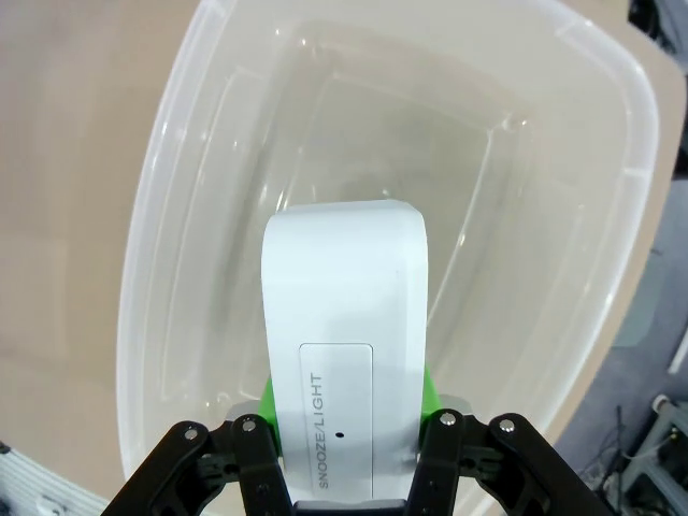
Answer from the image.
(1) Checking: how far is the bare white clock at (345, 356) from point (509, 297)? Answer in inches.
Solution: about 6.9 inches
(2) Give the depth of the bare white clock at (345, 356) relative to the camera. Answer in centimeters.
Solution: about 10.1 centimeters
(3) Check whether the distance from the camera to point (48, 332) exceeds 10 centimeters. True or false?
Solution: true
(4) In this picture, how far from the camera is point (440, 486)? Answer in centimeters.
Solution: about 7.9 centimeters
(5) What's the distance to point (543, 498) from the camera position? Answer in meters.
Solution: about 0.073 meters
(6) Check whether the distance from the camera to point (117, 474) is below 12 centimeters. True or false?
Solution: false
